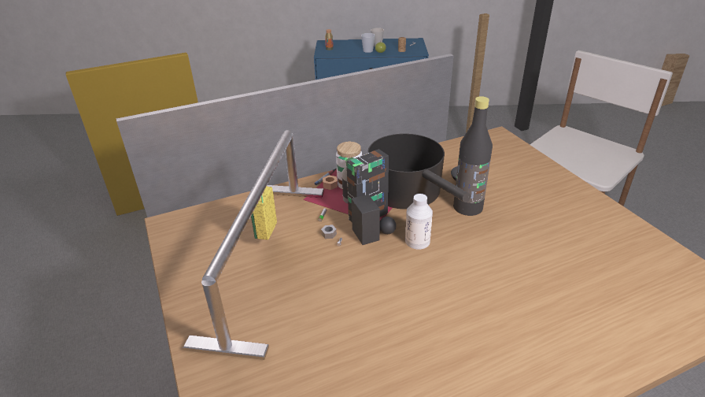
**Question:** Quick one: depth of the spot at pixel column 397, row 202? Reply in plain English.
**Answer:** 1.32 metres or so.

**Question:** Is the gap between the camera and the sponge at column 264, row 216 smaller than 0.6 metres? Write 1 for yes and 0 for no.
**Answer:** 0

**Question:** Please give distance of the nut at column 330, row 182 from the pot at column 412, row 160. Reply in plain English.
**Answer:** roughly 0.25 metres

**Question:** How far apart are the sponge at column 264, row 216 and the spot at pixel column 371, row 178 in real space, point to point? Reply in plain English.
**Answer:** Roughly 0.27 metres in a straight line.

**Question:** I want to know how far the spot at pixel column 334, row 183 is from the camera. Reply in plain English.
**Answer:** Approximately 1.40 metres.

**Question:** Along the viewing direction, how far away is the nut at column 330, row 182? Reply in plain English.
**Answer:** 1.40 metres or so.

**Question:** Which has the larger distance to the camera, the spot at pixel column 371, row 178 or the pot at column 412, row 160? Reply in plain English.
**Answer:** That's the pot at column 412, row 160.

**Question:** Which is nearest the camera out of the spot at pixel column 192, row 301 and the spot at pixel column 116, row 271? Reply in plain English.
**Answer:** the spot at pixel column 192, row 301

